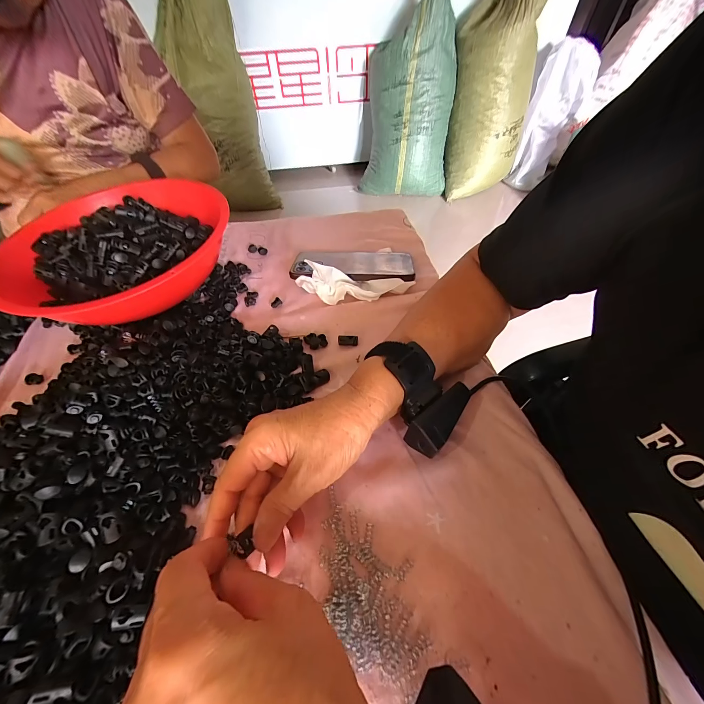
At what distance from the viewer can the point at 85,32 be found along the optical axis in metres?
0.447

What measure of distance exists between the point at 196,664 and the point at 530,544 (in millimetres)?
227

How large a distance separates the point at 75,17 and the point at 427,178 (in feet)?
4.362

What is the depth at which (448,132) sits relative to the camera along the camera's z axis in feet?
4.657

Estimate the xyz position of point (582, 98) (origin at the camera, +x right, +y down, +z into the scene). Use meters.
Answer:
(1.080, -1.187, 1.400)

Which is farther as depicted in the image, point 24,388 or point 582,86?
point 582,86

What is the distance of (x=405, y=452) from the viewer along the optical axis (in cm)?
26.4

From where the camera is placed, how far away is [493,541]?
227 millimetres

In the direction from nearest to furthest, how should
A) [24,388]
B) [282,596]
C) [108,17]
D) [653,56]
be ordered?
[282,596]
[24,388]
[108,17]
[653,56]

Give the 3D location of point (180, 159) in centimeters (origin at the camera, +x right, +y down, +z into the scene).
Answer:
(-34.8, -39.1, 60.6)

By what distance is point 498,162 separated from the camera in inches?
56.51

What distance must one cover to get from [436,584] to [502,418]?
151mm

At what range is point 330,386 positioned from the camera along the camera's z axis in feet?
1.018

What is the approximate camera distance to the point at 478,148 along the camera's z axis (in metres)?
1.385

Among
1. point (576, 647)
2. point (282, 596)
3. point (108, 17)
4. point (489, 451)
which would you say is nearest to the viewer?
point (282, 596)

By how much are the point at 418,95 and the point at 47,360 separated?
159.4 centimetres

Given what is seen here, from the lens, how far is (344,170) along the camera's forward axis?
171.6cm

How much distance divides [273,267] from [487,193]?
1.578m

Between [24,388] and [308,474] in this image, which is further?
[24,388]

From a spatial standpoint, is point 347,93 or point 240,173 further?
point 347,93

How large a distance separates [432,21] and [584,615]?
1747 mm

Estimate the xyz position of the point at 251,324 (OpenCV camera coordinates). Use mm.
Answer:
(-122, -34, 362)

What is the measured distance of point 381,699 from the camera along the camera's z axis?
181mm
